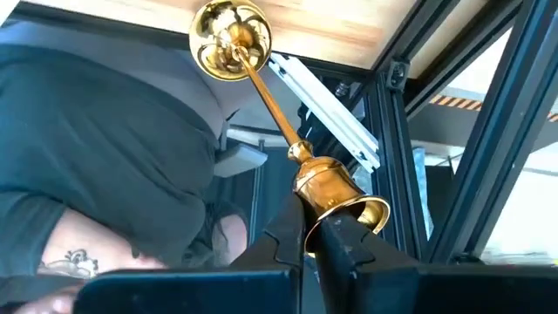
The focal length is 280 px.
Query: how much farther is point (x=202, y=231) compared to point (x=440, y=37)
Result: 42.4 cm.
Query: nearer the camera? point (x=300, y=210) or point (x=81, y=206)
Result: Point (x=300, y=210).
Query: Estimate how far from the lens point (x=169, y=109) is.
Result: 54.3 cm.
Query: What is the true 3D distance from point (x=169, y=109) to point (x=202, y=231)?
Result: 30.7 cm.
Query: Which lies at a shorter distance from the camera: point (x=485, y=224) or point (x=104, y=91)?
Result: Point (x=485, y=224).
